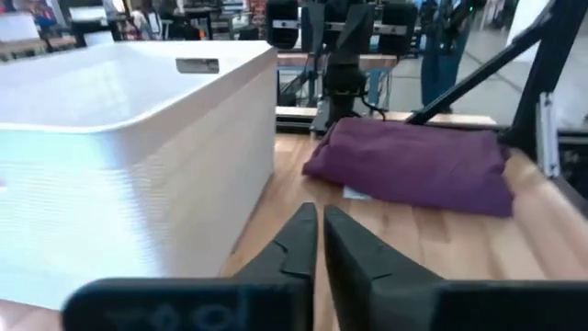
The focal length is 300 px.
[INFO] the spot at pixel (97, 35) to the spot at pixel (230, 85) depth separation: 354.6 cm
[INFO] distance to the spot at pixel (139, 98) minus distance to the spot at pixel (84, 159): 34.2 cm
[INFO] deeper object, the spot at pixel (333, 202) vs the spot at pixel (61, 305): the spot at pixel (333, 202)
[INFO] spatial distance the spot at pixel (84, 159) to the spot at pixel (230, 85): 14.3 cm
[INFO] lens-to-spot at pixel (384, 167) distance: 46.4 cm
